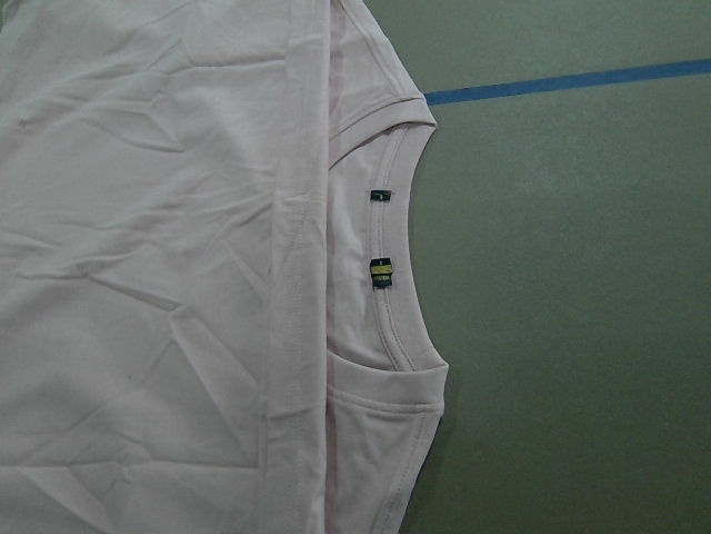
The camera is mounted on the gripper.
less depth (pixel x=483, y=196 vs pixel x=673, y=425) = pixel x=673, y=425
deeper object, pixel x=90, y=111 vs pixel x=622, y=81 = pixel x=90, y=111
camera depth of pixel x=312, y=329 (centimetres) = 28.8
pixel x=544, y=189 range from camera (centimetres) = 29.6
pixel x=687, y=120 camera range (centimetres) = 29.4
